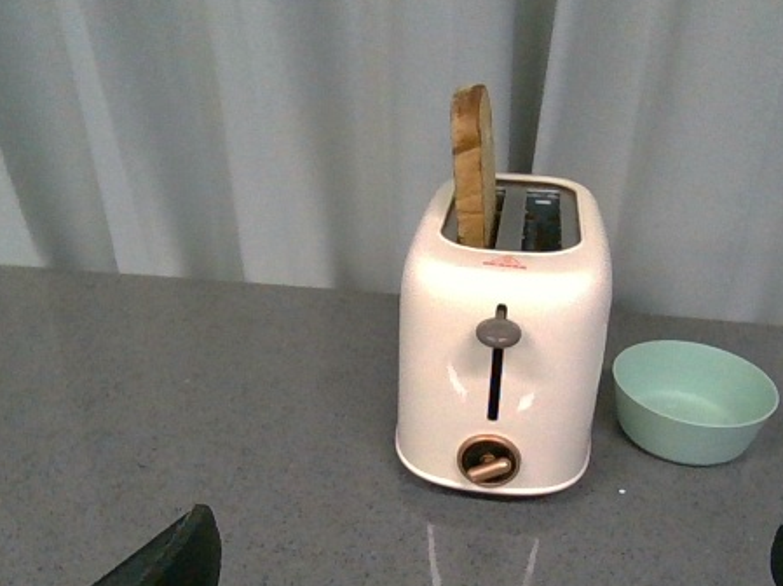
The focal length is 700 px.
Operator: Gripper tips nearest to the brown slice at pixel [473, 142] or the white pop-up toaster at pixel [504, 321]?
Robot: the white pop-up toaster
